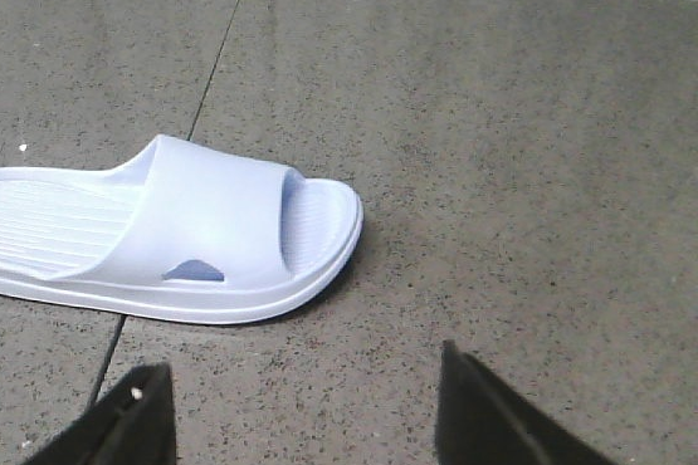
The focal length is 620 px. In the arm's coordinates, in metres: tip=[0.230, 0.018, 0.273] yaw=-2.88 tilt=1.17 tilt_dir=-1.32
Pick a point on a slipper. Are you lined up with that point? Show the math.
Slipper: pixel (190, 233)
Going straight down, the gripper lands: below the image
Gap right in the image ~ -0.054 m
Gap up in the image ~ 0.169 m
Image right, in the arm's axes = (cos(yaw), sin(yaw)) = (cos(-2.88), sin(-2.88)) = (-0.966, -0.259)
Image up, in the arm's axes = (-sin(yaw), cos(yaw)) = (0.259, -0.966)
Move = gap right * image right + gap up * image up = -0.054 * (-0.966, -0.259) + 0.169 * (0.259, -0.966) = (0.096, -0.149) m
New position = tip + move = (0.230, 0.018) + (0.096, -0.149) = (0.326, -0.131) m
Length of the move = sqrt(0.096**2 + (-0.149)**2) = 0.177 m
Lined up (within 0.02 m)? 0.177 >= 0.02, so no
